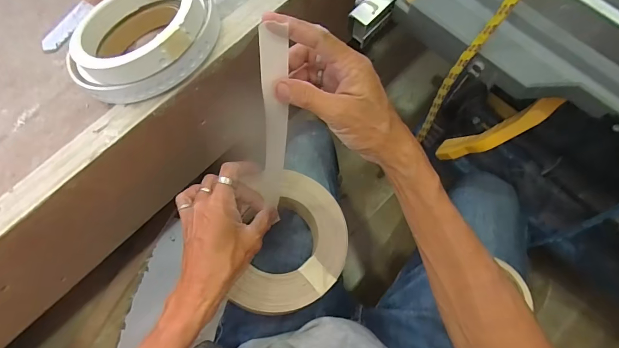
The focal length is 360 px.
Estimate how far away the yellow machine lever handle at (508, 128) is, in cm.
44.6
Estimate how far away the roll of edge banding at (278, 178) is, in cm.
37.3
